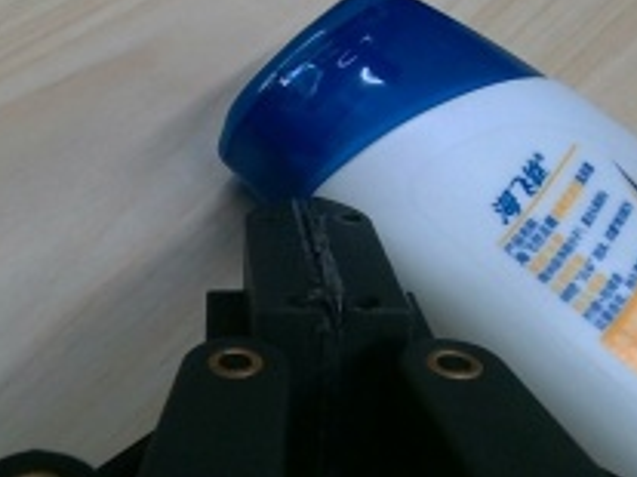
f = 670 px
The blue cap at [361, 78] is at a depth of 11 centimeters.
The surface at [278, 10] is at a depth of 15 centimeters.
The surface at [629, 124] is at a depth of 16 centimeters.
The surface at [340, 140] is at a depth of 11 centimeters.
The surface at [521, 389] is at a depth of 7 centimeters.
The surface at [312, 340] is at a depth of 8 centimeters.
